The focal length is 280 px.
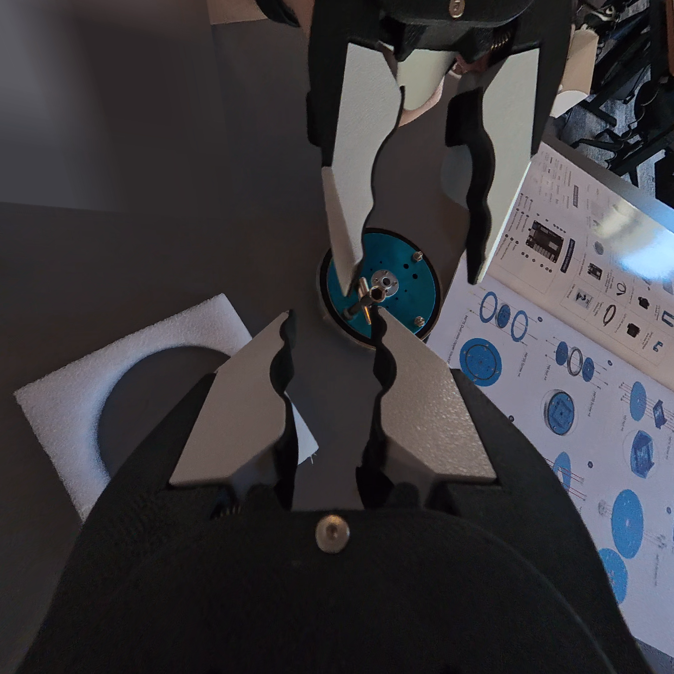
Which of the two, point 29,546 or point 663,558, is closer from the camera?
point 29,546

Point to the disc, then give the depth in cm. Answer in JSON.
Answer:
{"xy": [404, 291], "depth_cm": 20.2}

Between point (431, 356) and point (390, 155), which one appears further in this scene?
point (390, 155)

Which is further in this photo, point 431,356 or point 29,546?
point 29,546

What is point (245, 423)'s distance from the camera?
0.076 meters

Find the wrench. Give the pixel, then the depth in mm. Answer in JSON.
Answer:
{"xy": [366, 295], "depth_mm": 158}

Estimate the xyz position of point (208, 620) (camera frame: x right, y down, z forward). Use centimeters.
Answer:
(-1.9, 4.1, 4.1)

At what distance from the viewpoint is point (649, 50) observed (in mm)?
1667

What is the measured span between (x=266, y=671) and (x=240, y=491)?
1.24 inches

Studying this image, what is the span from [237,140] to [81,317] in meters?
0.174

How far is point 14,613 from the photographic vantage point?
135mm

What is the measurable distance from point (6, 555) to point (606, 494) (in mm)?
392

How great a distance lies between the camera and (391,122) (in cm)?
11.8

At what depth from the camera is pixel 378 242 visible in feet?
0.676

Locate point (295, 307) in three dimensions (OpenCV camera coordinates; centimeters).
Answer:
(-3.0, -2.2, 20.6)

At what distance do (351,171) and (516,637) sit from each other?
144mm

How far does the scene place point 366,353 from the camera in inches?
8.30

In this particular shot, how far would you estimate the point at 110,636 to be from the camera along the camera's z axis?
0.130 feet

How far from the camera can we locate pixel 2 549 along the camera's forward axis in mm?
139
